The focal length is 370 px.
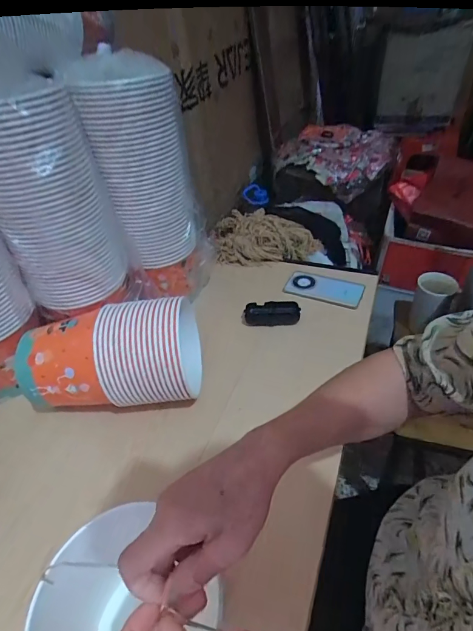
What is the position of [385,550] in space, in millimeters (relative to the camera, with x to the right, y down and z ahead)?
(174, 273, 427)

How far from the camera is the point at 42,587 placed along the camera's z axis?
13.00 inches

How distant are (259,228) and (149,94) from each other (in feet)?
1.53

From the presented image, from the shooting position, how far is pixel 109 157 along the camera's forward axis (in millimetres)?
562

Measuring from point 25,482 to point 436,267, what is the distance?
4.516 feet

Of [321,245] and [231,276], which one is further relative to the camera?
[321,245]

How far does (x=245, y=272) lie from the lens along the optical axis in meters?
0.91

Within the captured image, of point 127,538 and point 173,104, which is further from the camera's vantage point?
point 173,104

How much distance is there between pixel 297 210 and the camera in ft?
4.38

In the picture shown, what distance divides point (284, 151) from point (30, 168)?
128.0 centimetres

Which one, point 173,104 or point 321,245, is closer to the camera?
point 173,104

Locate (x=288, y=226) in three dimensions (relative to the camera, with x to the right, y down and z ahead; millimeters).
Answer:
(134, -230, 950)

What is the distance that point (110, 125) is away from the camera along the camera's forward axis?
532mm

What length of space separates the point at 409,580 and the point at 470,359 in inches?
9.81

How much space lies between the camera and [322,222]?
124.5 cm

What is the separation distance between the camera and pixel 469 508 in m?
0.27

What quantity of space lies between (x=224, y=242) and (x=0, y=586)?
2.430 feet

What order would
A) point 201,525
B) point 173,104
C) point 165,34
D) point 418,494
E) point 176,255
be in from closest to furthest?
point 201,525, point 418,494, point 173,104, point 176,255, point 165,34

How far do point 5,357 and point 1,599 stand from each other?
0.33 metres

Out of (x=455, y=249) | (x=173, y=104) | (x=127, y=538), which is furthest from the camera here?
(x=455, y=249)

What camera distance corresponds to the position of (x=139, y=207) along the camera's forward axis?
2.045ft

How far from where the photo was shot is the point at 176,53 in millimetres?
1059

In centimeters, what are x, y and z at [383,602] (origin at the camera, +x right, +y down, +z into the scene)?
(14.8, 28.8, 36.9)
